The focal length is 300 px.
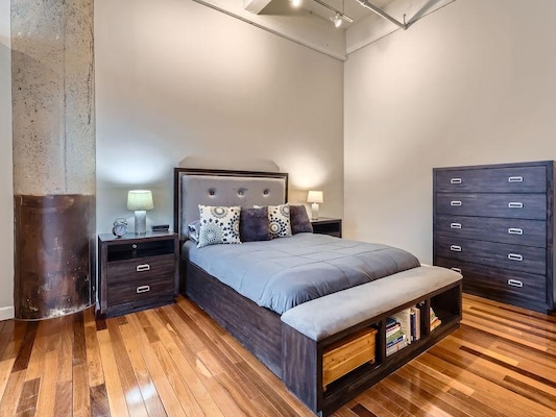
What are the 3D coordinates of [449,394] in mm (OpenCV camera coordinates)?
(916, 995, 1588)

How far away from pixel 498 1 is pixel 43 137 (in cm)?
468

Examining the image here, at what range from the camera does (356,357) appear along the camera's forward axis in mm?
1644

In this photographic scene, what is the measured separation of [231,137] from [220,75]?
2.48 feet

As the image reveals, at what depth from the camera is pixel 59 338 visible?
2.28 meters

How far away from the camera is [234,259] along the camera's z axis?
238cm

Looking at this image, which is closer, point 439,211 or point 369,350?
point 369,350

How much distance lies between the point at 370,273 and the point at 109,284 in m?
2.17

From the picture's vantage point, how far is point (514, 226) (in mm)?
2690

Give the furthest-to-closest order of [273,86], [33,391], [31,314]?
[273,86]
[31,314]
[33,391]

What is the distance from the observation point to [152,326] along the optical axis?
2.45m

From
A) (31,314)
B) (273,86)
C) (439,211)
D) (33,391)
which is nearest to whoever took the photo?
(33,391)

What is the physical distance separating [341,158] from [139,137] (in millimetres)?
3121

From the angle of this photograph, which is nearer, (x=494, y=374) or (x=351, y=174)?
(x=494, y=374)

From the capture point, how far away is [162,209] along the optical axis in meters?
3.35

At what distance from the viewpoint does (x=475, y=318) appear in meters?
2.51

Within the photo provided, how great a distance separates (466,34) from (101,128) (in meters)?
4.10

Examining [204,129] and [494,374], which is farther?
[204,129]

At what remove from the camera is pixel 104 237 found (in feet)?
9.08

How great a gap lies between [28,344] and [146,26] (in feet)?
10.1

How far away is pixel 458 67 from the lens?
343cm

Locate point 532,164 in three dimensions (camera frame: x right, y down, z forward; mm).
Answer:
(2232, -389, 2540)

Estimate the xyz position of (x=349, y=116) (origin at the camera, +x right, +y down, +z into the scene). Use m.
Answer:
(1.20, -1.53, 4.89)
